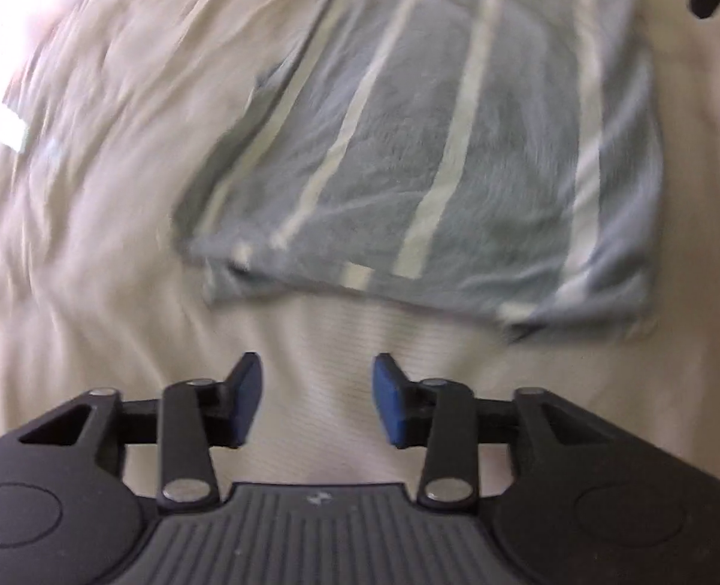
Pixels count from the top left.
Prompt: Would you say the spot at pixel (149, 300) sits under 39 centimetres away from the camera?
Response: yes

Prompt: Hey, which is nearer the camera, the spot at pixel (533, 69) or the spot at pixel (236, 110)?
Response: spot at pixel (533, 69)

Prompt: Can you estimate how far the spot at pixel (218, 201) is from the spot at pixel (236, 110) in centimeters? Digits only.
Response: 8.3

Prompt: Find the distance between the spot at pixel (218, 201) and the camera. I need it in centimeters. Digits only.
Response: 26.1

Prompt: The spot at pixel (352, 148) or the spot at pixel (395, 230): which one is nearer the camera?
Response: spot at pixel (395, 230)

Prompt: i need the depth for the spot at pixel (545, 8)
I need it in centimeters. Digits only.
Response: 21.4

